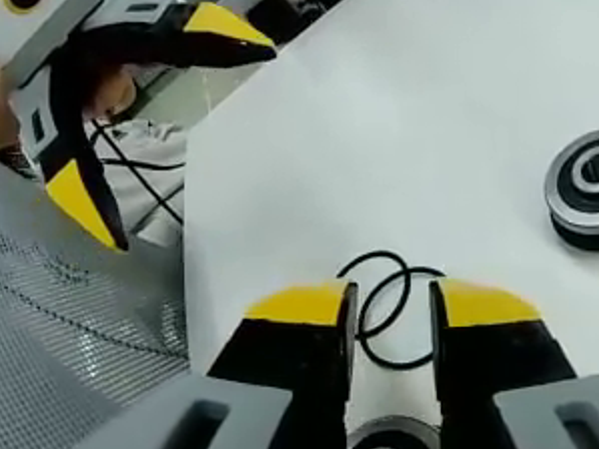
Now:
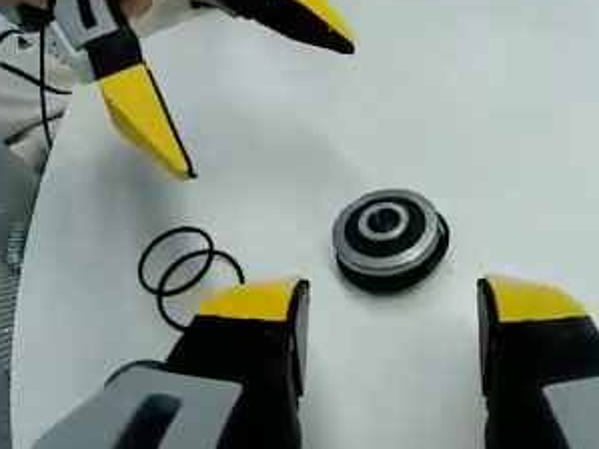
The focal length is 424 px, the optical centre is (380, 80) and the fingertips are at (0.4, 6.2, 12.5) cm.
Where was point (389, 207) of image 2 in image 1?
out of view
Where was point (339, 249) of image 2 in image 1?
[554, 210]
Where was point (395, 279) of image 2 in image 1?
out of view
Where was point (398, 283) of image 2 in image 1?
out of view
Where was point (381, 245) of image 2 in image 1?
out of view
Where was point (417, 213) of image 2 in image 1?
out of view
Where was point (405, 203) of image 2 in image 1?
out of view
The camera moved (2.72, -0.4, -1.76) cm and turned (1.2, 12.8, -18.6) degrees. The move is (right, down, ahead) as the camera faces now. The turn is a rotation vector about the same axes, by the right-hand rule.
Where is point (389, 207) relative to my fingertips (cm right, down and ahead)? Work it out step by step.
In image 1: out of view, so can't triangulate
Depth: about 16.0 cm
Right of the camera = (x - centre x) * depth / focal length = (389 - 380) * 16.0 / 424 = 0.3 cm
Down from the camera = (y - centre y) * depth / focal length = (207 - 80) * 16.0 / 424 = 4.8 cm
From the fingertips = (right, down, depth) - fingertips = (0.3, 4.8, 16.0) - (0.4, 6.2, 12.5) = (-0.1, -1.4, 3.5) cm
If I closed now, would that point be between the fingertips? no
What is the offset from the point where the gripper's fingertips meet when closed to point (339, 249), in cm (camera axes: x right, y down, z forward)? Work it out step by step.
In image 1: (554, 210)
Lens distortion: too large to triangulate
Depth: about 14.9 cm
Right of the camera: about -1.5 cm
Down from the camera: about 6.3 cm
From the fingertips = (right, down, depth) - fingertips = (-1.5, 6.3, 14.9) - (0.4, 6.2, 12.5) = (-1.9, 0.1, 2.4) cm
If I closed now, would that point be between the fingertips? no
